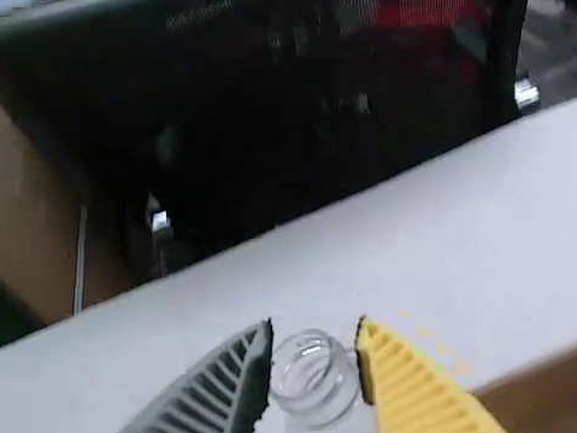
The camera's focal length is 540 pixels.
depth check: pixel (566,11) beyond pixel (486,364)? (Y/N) Y.
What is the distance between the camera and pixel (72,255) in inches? 60.4 inches.
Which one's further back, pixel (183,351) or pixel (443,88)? Pixel (443,88).
